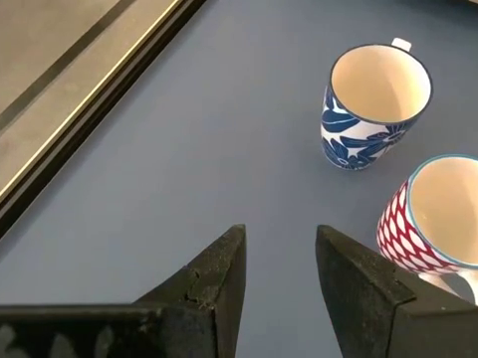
Operator: To carry something from the blue-flowered mug at (376, 99) over to the red-and-white patterned mug at (454, 229), which direction in the camera image does the arm travel, left or right?
Robot: right
Operator: Supposing the image were spun a quarter turn four times, would the blue-flowered mug at (376, 99) lie to the left or right of the red-and-white patterned mug at (454, 229)?
Robot: left
